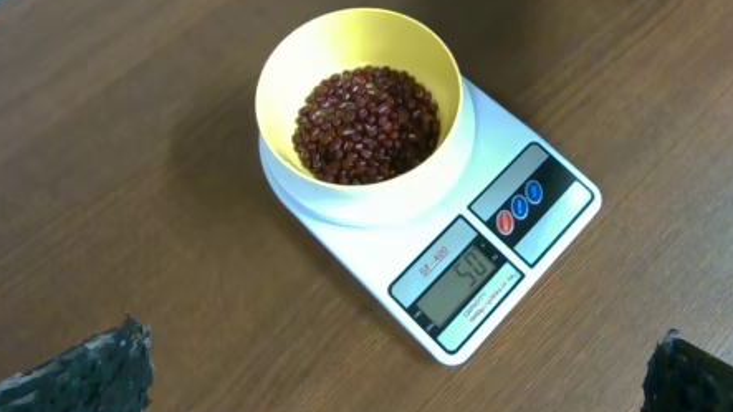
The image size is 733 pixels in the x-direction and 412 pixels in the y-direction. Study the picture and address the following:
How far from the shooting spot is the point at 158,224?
0.383 meters

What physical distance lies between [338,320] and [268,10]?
0.853 ft

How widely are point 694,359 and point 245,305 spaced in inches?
11.98

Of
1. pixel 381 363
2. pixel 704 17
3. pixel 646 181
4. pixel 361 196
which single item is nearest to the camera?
pixel 361 196

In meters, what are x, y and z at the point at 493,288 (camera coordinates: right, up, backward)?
(0.079, -0.050, -0.328)

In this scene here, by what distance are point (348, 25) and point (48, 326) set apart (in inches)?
10.73

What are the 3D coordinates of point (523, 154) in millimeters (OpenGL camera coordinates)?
(105, 34, -352)

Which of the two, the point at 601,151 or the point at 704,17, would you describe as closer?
the point at 601,151

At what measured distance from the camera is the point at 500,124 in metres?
0.360

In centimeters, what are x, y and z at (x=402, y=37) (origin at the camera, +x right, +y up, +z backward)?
(2.3, 10.7, -33.3)

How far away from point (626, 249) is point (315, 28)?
246mm

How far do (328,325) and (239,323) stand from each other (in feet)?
0.188

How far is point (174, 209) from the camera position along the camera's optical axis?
38.6 cm

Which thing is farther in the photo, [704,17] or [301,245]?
[704,17]

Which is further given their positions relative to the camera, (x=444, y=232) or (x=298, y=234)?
(x=298, y=234)

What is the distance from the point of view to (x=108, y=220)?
388mm

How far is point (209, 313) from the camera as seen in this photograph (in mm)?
357

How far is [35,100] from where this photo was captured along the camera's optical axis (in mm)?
431

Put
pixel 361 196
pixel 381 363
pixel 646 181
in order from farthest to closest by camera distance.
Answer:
pixel 646 181 → pixel 381 363 → pixel 361 196

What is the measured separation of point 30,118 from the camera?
0.425 metres

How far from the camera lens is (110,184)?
1.306ft

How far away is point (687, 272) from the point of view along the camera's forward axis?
336mm

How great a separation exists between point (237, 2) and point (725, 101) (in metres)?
0.394
